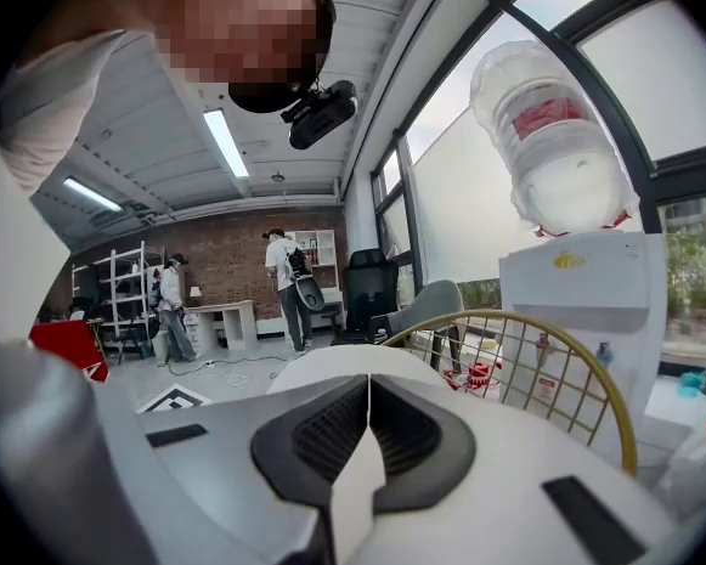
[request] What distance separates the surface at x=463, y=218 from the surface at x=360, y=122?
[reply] Roughly 5.3 feet.
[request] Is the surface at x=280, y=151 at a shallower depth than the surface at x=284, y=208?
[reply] Yes.
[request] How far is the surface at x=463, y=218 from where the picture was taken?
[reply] Roughly 3.9 feet.
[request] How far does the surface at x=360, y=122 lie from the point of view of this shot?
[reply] Roughly 5.6 feet.
